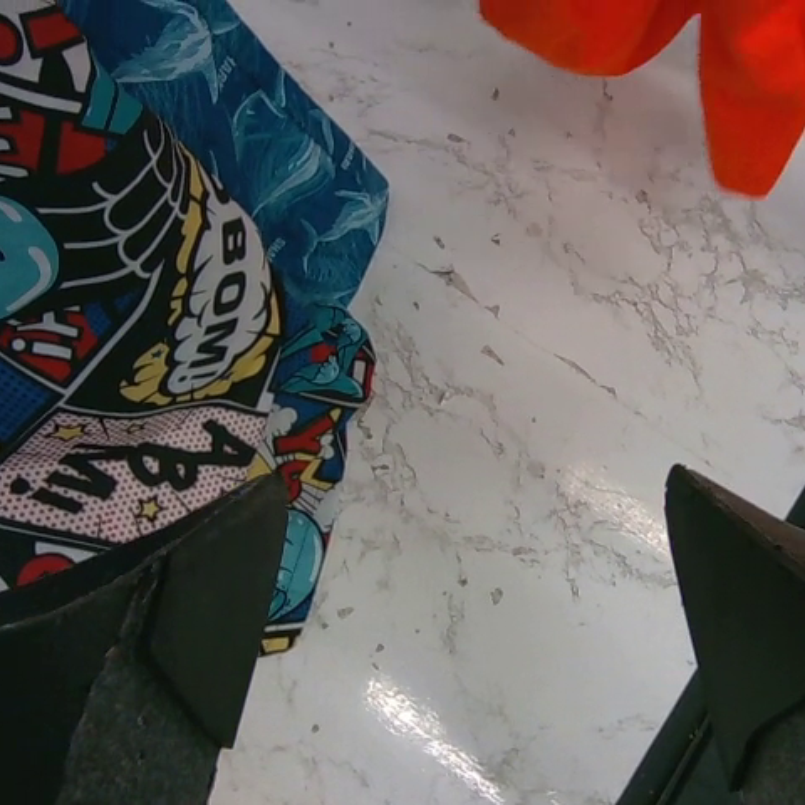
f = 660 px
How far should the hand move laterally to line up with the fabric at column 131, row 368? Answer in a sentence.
Relative to the jaws, the side-to-side position of the fabric at column 131, row 368 is 16.2 cm to the left.
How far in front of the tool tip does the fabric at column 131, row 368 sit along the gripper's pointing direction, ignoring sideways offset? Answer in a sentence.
In the pointing direction, the distance still to close between the jaws and the fabric at column 131, row 368 is 12.7 cm.
